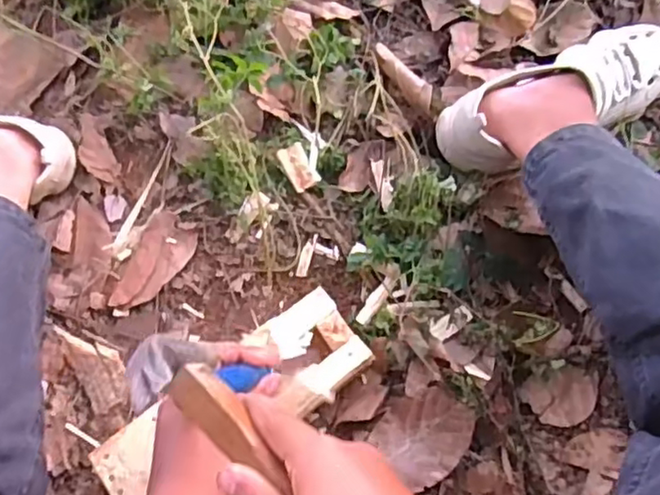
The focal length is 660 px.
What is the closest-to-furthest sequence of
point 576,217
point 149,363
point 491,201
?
point 149,363
point 576,217
point 491,201

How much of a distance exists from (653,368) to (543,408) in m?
0.19

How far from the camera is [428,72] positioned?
2.593 feet

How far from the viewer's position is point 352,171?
2.445 feet

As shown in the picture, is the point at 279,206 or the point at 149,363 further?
the point at 279,206

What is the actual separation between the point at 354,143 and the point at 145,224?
0.828ft

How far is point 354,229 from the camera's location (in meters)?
0.73

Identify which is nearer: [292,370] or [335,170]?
[292,370]

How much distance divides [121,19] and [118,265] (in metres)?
0.30

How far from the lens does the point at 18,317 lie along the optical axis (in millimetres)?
568

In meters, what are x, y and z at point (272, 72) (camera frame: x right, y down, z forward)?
(-0.067, -0.205, 0.762)

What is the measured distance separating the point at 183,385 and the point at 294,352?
0.878ft

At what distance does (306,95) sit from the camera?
29.19 inches

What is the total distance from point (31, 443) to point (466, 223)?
463 mm

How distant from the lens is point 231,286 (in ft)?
2.37

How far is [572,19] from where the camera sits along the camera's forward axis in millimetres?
789

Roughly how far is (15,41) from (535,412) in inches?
28.32

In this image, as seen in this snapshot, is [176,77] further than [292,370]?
Yes

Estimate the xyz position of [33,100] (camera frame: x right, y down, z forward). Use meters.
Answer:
(-0.348, -0.174, 0.778)

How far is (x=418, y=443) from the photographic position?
0.65 meters

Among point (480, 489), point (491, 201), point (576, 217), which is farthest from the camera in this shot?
point (491, 201)

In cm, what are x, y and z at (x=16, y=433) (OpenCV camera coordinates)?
(-23.4, 13.8, 50.9)

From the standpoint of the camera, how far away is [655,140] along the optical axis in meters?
0.76
